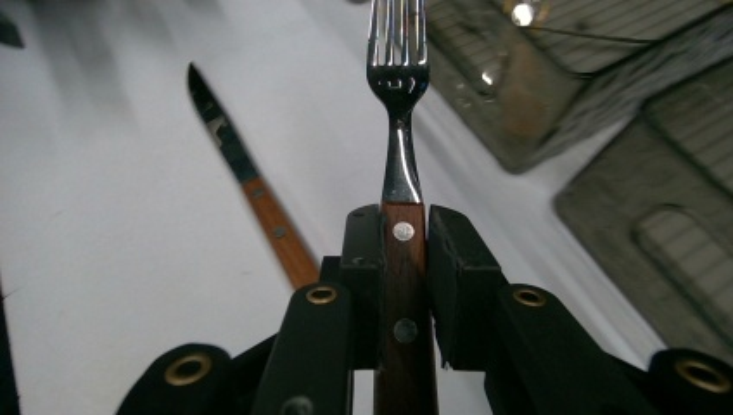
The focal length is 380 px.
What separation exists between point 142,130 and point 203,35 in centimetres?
8.8

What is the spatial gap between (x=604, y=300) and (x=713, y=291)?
1.82 inches

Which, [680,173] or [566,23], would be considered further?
[566,23]

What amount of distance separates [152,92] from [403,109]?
8.01 inches

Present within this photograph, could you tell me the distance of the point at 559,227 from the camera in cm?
20.2

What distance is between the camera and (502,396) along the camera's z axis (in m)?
0.06

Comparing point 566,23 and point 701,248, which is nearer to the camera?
point 701,248

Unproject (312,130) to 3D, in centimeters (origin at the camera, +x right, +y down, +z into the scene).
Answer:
(-3.3, -4.7, 23.0)

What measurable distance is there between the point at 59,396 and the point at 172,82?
0.613ft

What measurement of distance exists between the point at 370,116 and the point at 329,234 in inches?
3.24

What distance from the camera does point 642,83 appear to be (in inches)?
7.53

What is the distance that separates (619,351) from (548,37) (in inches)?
8.32

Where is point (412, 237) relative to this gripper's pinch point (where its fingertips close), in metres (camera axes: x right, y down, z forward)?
(0.003, 0.001, -0.019)

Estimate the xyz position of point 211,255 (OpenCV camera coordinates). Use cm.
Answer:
(-8.0, 2.5, 19.4)

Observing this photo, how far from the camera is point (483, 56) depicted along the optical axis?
7.36 inches

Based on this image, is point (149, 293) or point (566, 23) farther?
point (566, 23)

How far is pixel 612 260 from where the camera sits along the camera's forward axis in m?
0.18

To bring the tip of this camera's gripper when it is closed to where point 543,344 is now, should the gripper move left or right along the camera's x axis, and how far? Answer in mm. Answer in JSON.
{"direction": "right", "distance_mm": 17}

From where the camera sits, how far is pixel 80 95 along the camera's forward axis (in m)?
0.24

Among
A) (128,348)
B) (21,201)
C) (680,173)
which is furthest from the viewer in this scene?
(21,201)

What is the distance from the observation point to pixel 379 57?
0.397 ft

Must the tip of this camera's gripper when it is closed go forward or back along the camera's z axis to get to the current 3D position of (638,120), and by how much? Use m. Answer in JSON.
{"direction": "forward", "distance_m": 0.026}

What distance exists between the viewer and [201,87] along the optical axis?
0.24 m

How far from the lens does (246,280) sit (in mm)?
188

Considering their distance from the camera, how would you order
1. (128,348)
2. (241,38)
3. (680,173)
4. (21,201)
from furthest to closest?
(241,38) > (21,201) > (128,348) > (680,173)

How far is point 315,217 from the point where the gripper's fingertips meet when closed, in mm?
98

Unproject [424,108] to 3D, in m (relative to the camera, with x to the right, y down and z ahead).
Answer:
(0.037, -0.063, 0.238)
